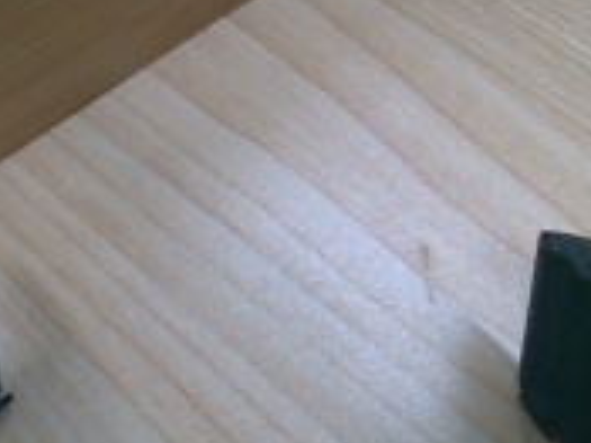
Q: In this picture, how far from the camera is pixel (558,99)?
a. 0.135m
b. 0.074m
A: a
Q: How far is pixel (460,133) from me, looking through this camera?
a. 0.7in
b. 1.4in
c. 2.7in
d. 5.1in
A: d
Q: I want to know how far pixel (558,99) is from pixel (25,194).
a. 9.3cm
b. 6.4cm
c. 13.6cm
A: a
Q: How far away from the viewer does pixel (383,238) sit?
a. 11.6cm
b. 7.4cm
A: a
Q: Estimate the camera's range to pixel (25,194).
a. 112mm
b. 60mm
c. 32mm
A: a
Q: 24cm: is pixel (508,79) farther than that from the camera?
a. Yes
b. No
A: b
